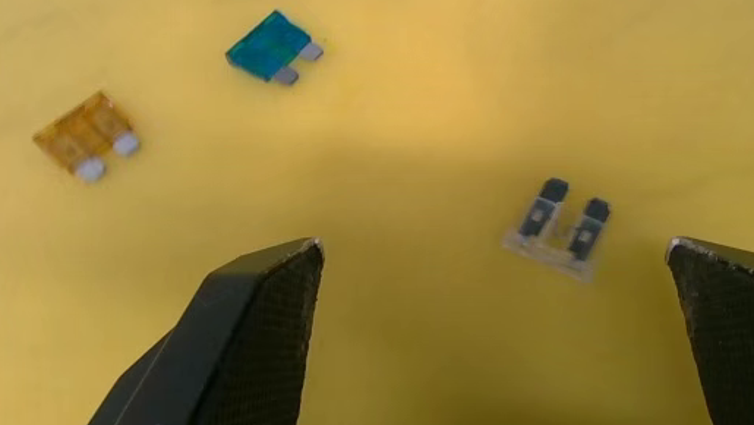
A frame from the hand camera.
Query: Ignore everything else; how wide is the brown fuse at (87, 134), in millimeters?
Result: Best guess: 19 mm.
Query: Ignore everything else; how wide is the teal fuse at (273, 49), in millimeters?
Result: Best guess: 17 mm.
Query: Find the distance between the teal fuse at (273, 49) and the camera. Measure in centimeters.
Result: 14.5 cm or so.
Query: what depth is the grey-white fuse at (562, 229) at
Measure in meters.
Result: I'd say 0.115 m.
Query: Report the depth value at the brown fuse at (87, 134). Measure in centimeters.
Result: The camera is 13.6 cm from the brown fuse at (87, 134).
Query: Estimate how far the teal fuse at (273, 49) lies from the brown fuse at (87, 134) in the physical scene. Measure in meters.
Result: That's roughly 0.049 m.
